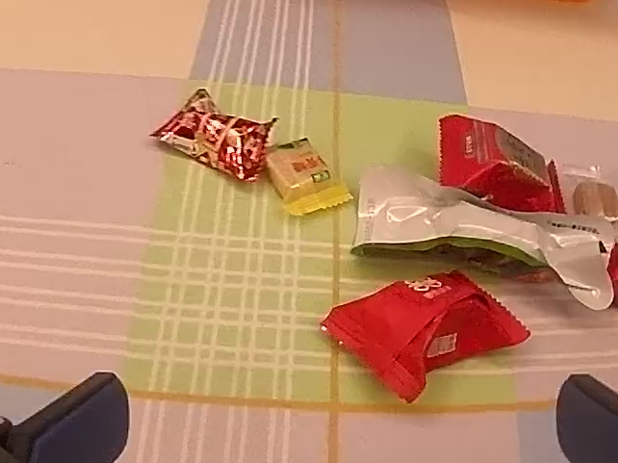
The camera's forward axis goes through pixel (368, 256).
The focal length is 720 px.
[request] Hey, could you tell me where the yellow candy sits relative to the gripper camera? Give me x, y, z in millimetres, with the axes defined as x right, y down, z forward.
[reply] -17, -13, 308
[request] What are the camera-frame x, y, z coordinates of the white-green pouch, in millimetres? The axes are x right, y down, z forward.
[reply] 48, 7, 291
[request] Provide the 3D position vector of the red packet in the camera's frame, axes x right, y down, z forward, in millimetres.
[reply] 29, 44, 250
